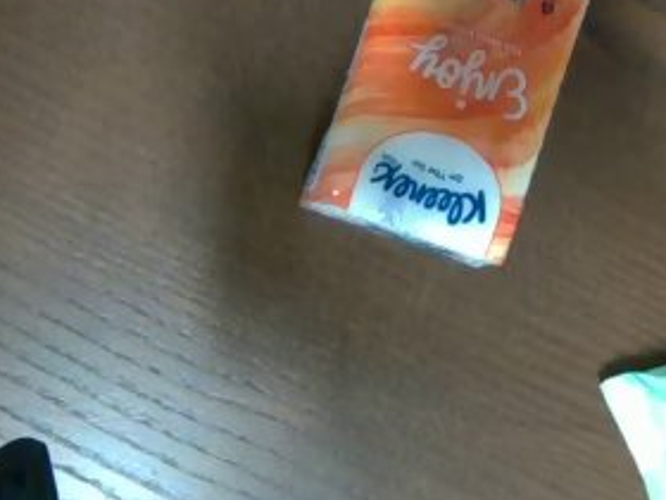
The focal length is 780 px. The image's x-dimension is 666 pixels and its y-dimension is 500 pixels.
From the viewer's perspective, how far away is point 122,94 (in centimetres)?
21.0

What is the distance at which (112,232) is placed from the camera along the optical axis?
21.0cm

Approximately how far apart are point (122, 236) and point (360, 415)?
81 millimetres

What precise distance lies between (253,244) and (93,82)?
0.061 m

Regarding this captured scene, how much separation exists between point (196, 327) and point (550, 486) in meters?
0.109

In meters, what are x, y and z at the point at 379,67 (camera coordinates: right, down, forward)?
(0.012, -0.045, 0.190)

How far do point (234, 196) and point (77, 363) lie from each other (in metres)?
0.060

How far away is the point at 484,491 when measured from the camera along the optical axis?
0.218m

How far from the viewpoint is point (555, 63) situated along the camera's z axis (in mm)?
191

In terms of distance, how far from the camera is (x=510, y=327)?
0.218m

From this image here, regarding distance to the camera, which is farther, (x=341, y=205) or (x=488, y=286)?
(x=488, y=286)

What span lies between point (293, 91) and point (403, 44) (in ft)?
0.125

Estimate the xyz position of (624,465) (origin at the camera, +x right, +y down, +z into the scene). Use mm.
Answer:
(84, 62, 221)

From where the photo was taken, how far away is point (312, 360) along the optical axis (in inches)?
8.42

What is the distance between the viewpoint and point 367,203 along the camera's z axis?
189mm

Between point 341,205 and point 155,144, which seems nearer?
point 341,205

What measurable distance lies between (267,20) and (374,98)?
0.151 feet

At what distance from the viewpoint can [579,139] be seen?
220 mm

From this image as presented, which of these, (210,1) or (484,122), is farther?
(210,1)

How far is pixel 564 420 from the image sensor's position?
0.219m

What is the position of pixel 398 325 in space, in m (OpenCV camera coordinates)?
(0.018, 0.021, 0.216)
